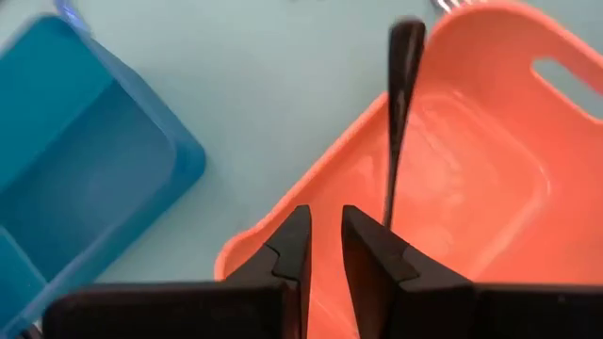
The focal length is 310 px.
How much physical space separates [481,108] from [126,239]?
0.272 m

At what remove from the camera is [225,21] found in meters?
0.238

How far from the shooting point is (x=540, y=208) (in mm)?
207

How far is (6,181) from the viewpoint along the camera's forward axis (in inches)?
9.83

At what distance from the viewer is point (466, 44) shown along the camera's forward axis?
17.0 cm

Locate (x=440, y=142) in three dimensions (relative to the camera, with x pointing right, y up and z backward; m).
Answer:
(0.100, 0.019, -0.218)

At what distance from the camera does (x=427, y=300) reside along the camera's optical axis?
2.10 inches

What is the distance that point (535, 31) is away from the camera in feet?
0.461

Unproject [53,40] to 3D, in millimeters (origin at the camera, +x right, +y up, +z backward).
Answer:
(-160, 83, -194)

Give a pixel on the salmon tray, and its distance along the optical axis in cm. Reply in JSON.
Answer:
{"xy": [490, 188], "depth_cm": 21.3}

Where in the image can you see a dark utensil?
(399, 112)

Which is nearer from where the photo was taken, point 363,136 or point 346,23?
point 363,136

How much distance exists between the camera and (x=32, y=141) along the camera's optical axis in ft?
0.782

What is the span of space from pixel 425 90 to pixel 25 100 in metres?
0.283

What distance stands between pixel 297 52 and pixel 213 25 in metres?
0.071

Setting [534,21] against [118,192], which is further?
[118,192]

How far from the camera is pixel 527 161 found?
0.686ft

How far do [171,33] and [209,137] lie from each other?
91 millimetres

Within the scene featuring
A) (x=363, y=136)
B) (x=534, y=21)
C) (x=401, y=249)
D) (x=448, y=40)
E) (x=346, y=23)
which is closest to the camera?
(x=401, y=249)
